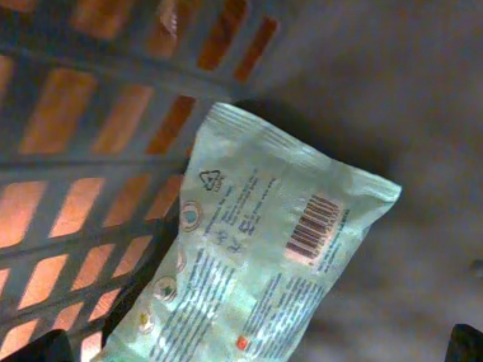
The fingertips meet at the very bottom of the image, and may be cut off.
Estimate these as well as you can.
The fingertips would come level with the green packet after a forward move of 7.5 centimeters.
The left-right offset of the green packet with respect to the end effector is 0.7 centimeters to the right.
